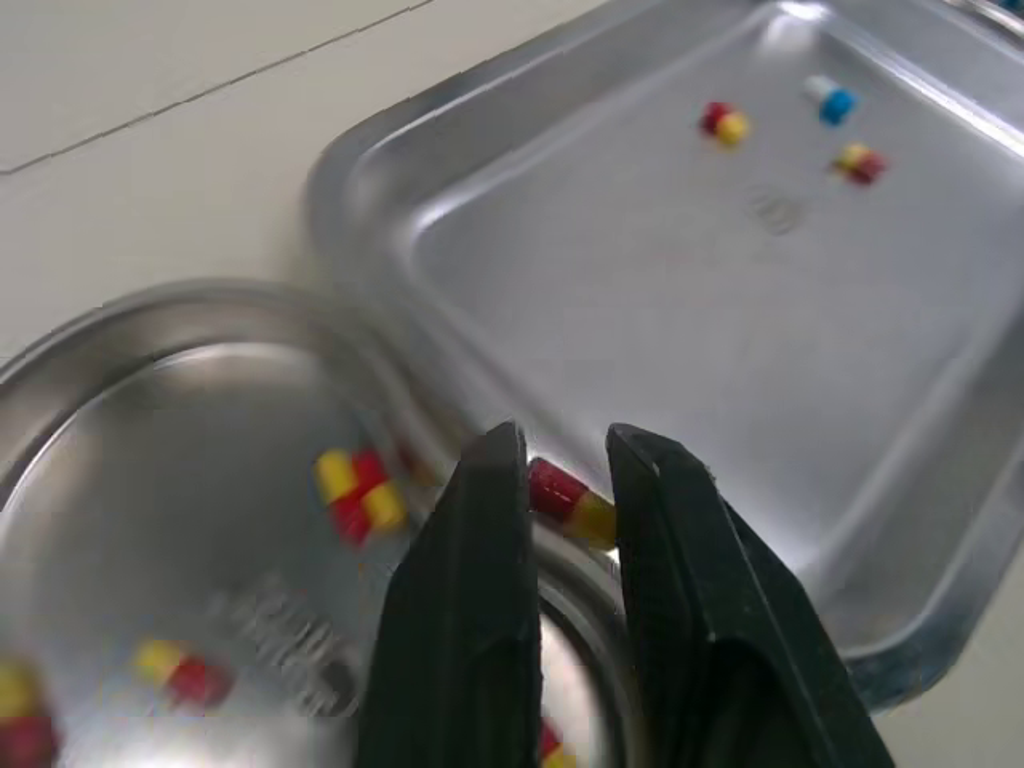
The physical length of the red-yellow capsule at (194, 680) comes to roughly 20 mm.
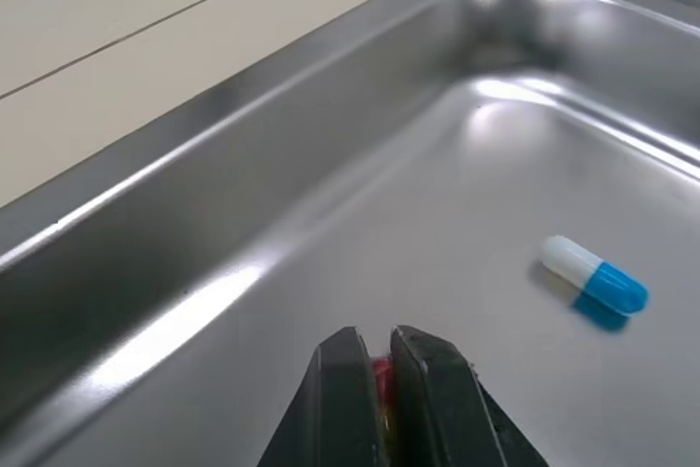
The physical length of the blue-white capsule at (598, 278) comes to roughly 23 mm.
